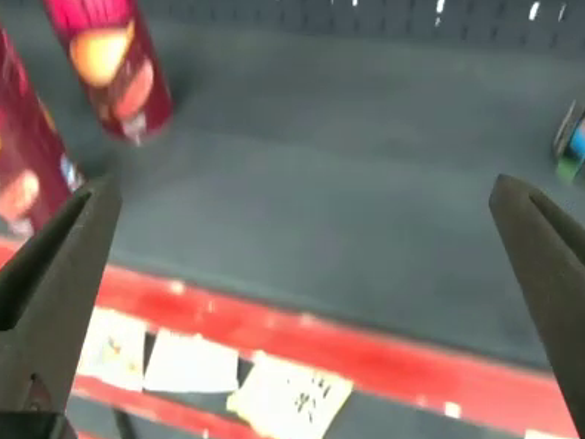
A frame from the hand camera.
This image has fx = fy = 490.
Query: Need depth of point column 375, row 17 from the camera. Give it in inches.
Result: Approx. 17.8 inches
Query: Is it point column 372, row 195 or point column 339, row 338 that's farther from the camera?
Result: Point column 372, row 195
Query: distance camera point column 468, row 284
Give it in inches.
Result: Approx. 11.8 inches
